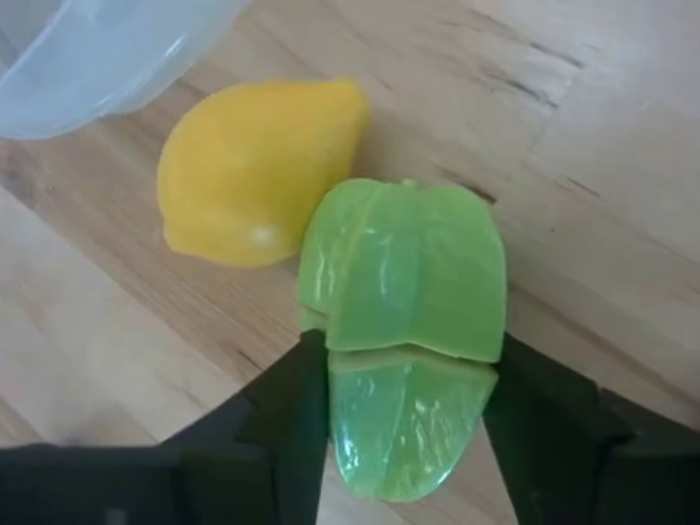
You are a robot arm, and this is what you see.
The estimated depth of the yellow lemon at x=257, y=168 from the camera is 102 millimeters.
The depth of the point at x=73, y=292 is 186 millimeters.
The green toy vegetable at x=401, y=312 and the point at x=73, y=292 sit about 154 millimeters from each other.
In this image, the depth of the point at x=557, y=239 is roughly 116 millimeters.
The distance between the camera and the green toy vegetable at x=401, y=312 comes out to 88 millimeters.
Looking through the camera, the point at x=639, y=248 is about 109 millimeters away.
